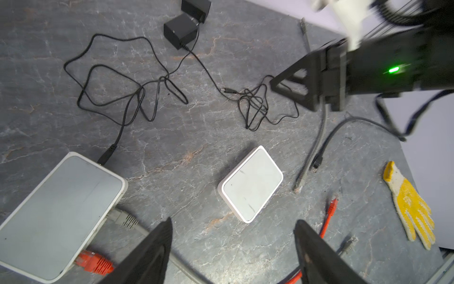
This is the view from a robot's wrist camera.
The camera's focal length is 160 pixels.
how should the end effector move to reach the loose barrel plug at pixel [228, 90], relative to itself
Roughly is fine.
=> right by 0 cm, up by 3 cm, forward by 26 cm
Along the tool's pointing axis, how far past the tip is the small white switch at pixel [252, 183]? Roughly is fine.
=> roughly 14 cm
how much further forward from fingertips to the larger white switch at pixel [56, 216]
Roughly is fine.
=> roughly 6 cm
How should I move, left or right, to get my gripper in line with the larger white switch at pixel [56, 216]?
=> left
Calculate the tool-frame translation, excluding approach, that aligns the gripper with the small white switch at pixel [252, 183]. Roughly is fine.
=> right by 4 cm, down by 9 cm
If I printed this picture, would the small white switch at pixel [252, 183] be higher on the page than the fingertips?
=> yes
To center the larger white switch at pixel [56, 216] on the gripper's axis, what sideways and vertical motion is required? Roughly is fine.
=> left by 18 cm, down by 5 cm
